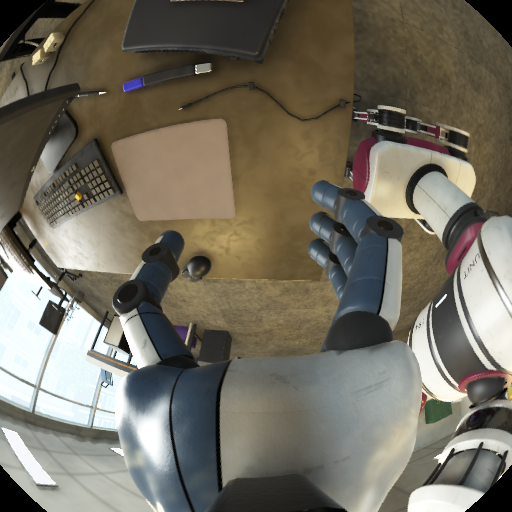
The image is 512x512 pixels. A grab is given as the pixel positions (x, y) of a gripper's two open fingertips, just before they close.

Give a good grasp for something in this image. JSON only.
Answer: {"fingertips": [[182, 265], [213, 267]]}

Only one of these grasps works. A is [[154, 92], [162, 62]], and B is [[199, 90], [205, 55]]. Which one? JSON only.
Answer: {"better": "A", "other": "off_balance"}

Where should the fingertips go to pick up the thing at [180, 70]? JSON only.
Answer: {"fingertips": [[165, 64], [167, 87]]}

